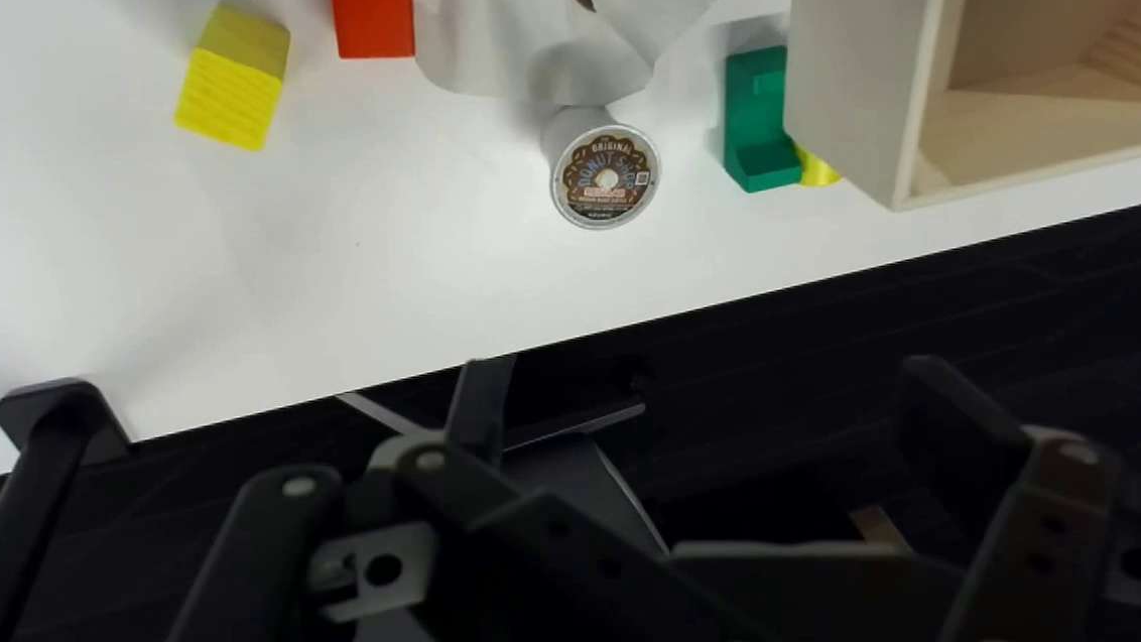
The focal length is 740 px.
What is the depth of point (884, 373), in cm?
156.3
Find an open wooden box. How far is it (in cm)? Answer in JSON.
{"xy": [858, 58], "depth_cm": 19.4}
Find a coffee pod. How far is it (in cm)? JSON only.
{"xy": [606, 176], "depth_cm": 31.0}
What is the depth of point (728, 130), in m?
0.36
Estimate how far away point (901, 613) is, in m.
0.09
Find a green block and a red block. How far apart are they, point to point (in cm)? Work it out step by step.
Green block: pixel (755, 119), depth ≈ 34.8 cm
Red block: pixel (372, 10), depth ≈ 26.3 cm
Gap across the image ≈ 16.0 cm
Depth gap = 34.8 - 26.3 = 8.5 cm
Total distance = sqrt(gap across the image^2 + depth gap^2) = sqrt(16.0^2 + 8.5^2) = 18.1 cm
